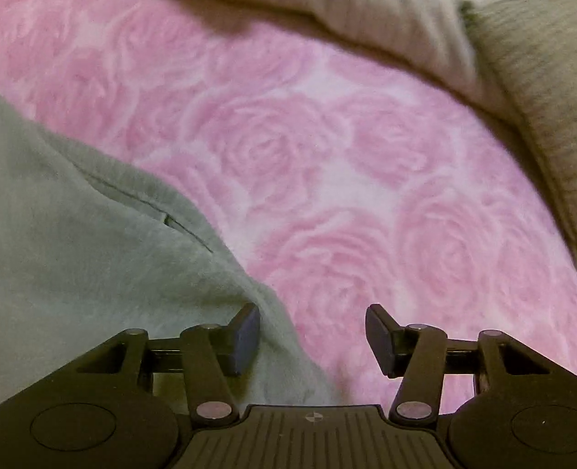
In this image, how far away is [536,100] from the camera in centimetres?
28.7

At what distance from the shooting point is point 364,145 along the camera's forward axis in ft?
0.97

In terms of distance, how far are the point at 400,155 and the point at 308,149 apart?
9.2 centimetres

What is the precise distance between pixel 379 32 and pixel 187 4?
0.743ft

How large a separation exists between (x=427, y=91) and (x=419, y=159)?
0.12m

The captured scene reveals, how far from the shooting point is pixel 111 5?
0.30 m

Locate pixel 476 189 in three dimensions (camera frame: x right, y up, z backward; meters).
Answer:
(0.198, 0.048, -0.319)

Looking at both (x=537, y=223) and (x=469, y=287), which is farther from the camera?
(x=537, y=223)

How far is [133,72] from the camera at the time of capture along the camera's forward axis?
267mm

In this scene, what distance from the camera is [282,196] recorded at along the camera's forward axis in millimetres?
256

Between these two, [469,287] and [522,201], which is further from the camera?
[522,201]

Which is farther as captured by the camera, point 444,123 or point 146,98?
point 444,123

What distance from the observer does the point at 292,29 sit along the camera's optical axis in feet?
1.10

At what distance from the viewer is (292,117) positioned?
0.943 feet

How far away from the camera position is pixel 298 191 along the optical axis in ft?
0.86

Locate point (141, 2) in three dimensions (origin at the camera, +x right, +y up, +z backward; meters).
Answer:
(-0.180, 0.273, -0.306)

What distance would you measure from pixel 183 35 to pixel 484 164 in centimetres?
35.9

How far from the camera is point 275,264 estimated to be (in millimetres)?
235

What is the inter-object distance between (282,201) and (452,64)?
0.918 feet

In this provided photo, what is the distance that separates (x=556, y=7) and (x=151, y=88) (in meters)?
0.47

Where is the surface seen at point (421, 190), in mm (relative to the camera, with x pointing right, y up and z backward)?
(121, 41, -294)
